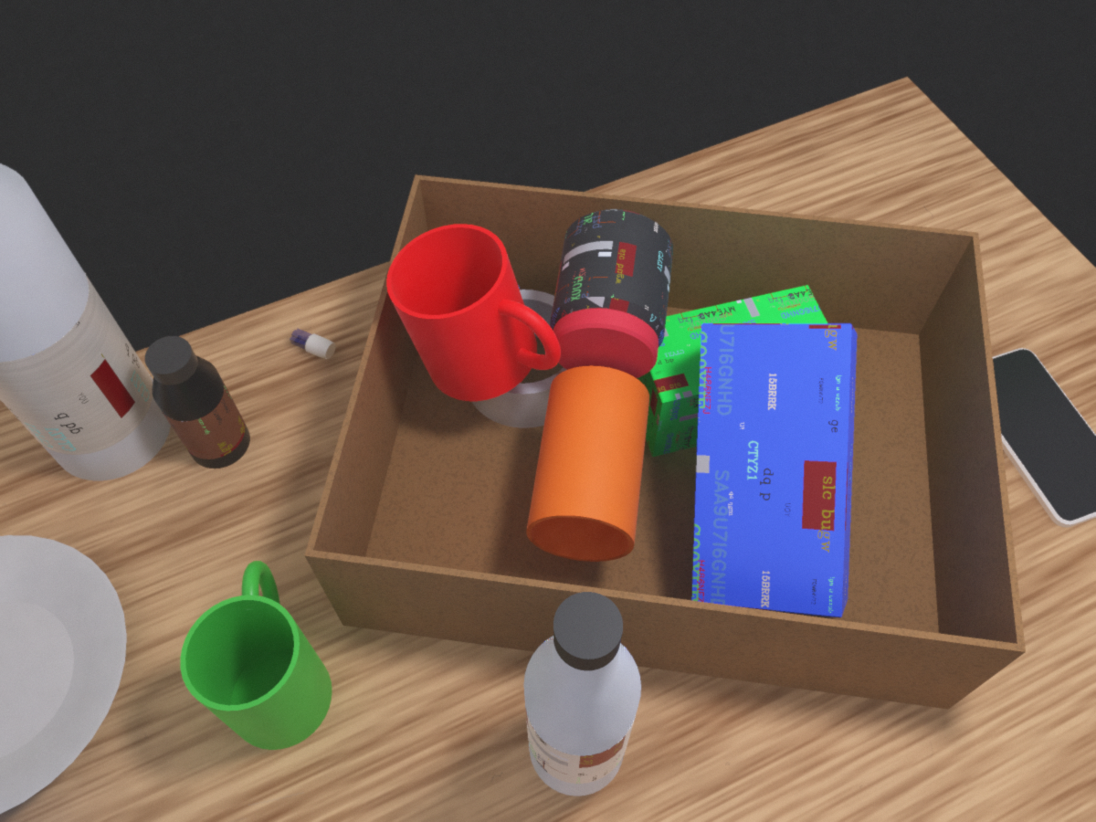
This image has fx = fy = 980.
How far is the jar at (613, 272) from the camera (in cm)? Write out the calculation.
Real size: about 10.4 cm
Opposite edges: (602, 365), (621, 209)
Size in pixels = sqrt((621 - 602)^2 + (365 - 209)^2) = 157 px
Distance = focal length * real size / size in pixels = 980 * 10.4 / 157 = 64.9 cm
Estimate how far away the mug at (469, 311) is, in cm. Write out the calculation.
Real size: about 11.8 cm
Opposite edges: (427, 232), (511, 389)
Size in pixels = sqrt((511 - 427)^2 + (389 - 232)^2) = 178 px
Distance = focal length * real size / size in pixels = 980 * 11.8 / 178 = 65.0 cm
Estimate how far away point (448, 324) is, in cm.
60.1
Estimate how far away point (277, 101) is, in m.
2.14
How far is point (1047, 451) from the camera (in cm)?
71.7
